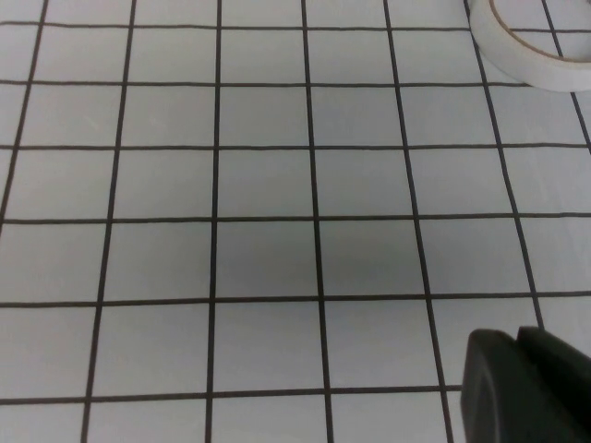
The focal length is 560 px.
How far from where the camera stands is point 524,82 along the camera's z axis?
0.35 meters

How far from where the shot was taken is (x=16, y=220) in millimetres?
290

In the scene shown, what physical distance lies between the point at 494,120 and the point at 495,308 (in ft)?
0.39

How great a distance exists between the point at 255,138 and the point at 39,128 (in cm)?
12.0

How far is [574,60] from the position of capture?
0.33 metres

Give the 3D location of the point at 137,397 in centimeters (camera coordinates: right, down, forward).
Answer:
(-7.2, 7.6, 25.3)

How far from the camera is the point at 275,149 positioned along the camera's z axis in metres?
0.32

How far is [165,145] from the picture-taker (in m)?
0.32

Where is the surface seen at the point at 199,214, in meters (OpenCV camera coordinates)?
(-0.052, -0.007, 0.297)

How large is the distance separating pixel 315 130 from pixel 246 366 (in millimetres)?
141

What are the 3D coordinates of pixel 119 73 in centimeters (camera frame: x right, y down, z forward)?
(-10.7, -9.2, 33.8)

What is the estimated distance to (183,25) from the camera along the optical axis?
0.36 metres

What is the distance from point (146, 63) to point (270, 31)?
80 mm

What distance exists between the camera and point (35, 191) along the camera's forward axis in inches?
11.75

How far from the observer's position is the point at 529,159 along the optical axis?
1.057 ft

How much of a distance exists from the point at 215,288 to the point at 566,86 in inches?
9.46

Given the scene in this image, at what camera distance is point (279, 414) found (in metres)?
0.25

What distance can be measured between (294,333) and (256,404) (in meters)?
0.04

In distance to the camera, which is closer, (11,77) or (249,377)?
(249,377)
